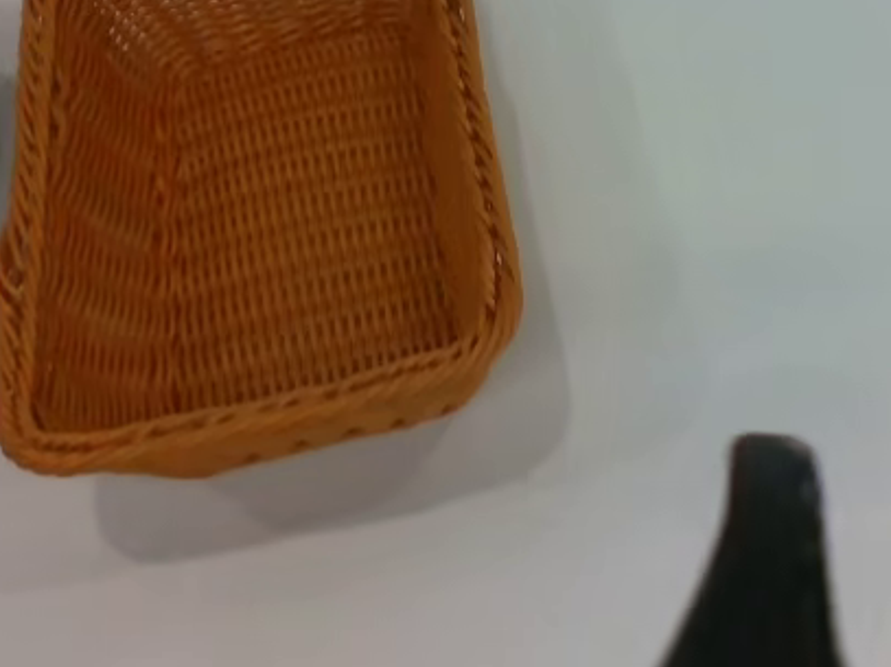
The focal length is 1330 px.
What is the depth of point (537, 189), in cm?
61.5
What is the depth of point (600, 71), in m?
0.653
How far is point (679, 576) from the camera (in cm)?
50.4
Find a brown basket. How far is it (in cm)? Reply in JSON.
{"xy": [255, 256], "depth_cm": 60.1}
